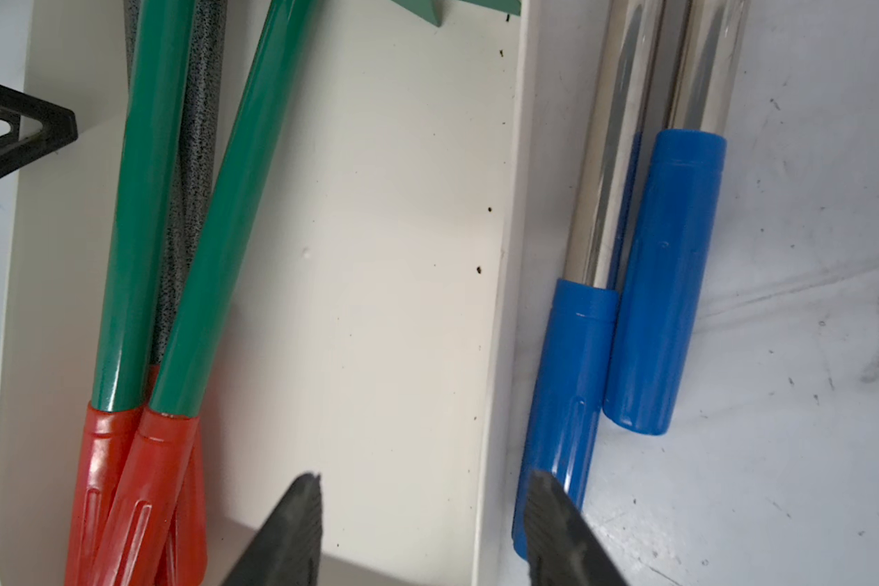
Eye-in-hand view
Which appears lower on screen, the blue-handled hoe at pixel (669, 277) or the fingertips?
the fingertips

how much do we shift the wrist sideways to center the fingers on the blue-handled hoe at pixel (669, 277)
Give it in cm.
right by 9.3 cm

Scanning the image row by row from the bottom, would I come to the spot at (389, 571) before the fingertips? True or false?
true

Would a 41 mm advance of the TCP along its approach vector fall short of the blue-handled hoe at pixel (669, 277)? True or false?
true

